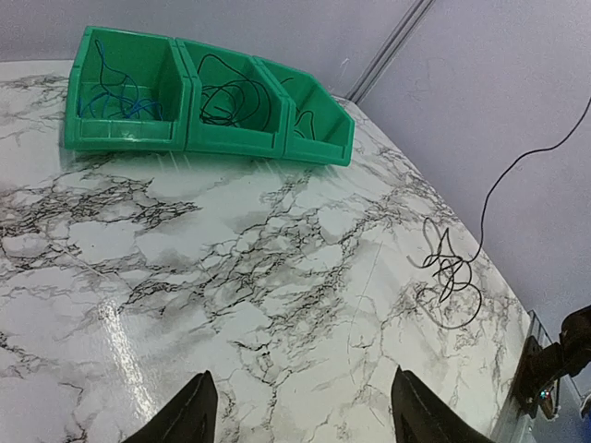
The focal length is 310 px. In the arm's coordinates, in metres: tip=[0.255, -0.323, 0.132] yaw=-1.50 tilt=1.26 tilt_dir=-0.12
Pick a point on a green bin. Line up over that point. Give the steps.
Green bin: at (149, 57)
Where the gripper would land: (211, 427)
Gap right in the image ≈ -0.185 m
Gap up in the image ≈ 0.366 m
Image right, in the arm's axes = (cos(yaw), sin(yaw)) = (cos(-1.50), sin(-1.50)) = (0.071, -0.997)
Image up, in the arm's axes = (-sin(yaw), cos(yaw)) = (0.997, 0.071)
Move = gap right × image right + gap up × image up = -0.185 × (0.071, -0.997) + 0.366 × (0.997, 0.071) = (0.352, 0.210) m
New position = tip + move = (0.255, -0.323) + (0.352, 0.210) = (0.607, -0.113) m
Distance to move = √(0.352² + 0.210²) = 0.410 m
Lined up to begin with (within 0.02 m)? 0.410 ≥ 0.02, so no
